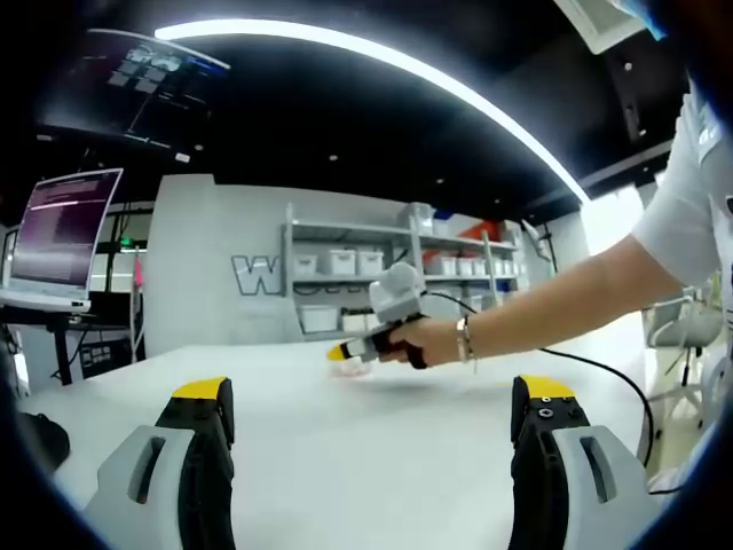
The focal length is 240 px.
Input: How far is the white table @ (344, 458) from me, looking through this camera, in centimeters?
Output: 15.2 cm
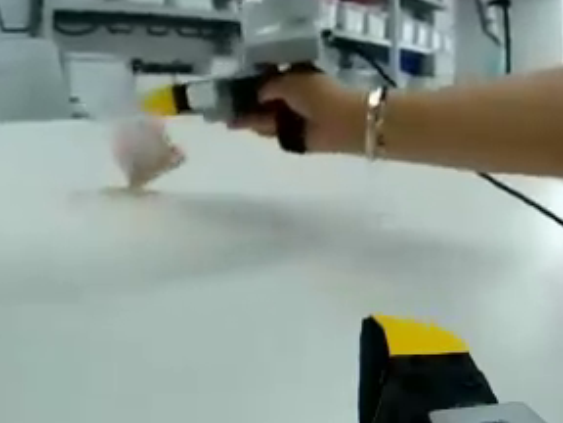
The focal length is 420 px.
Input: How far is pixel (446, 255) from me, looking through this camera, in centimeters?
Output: 33.5 cm
